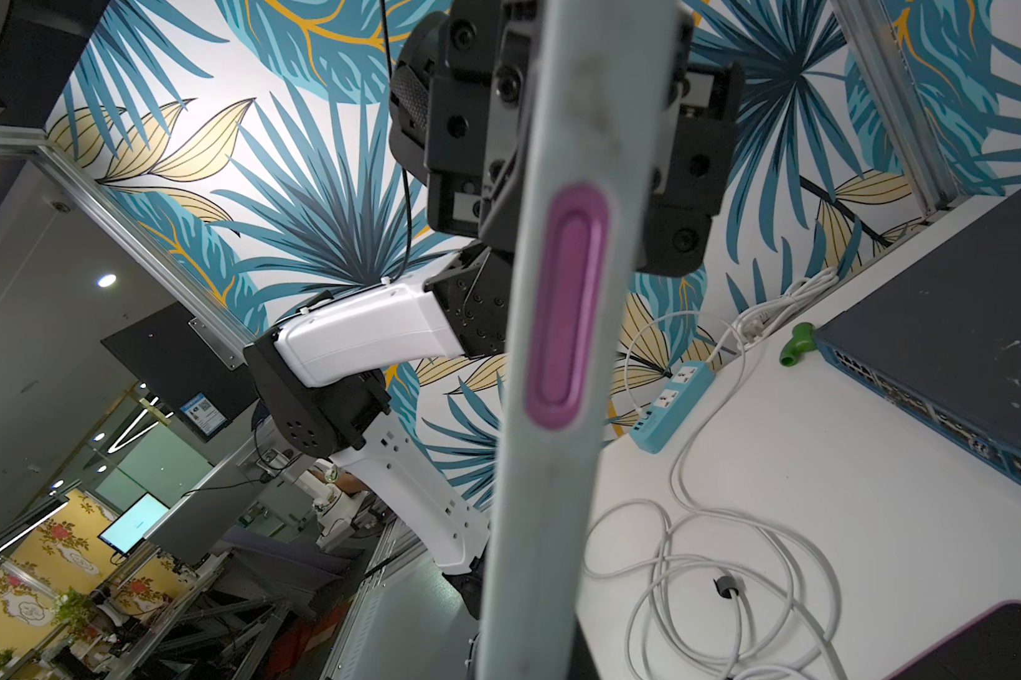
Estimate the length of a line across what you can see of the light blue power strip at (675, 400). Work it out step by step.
Actual size ≈ 16.3 cm
Edge pixels: (640, 447), (704, 363)
Size in pixels = √((704 − 640)² + (447 − 363)²) = 106 px
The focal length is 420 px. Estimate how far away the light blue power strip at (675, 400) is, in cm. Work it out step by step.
Distance from the camera = focal length × actual size ÷ size in pixels = 420 × 16.3 ÷ 106 = 64.6 cm
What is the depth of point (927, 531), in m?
0.34
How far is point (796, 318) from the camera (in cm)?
63.4
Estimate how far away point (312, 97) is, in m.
0.61
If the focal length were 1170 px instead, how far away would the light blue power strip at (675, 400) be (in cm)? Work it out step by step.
Distance from the camera = focal length × actual size ÷ size in pixels = 1170 × 16.3 ÷ 106 = 179.9 cm
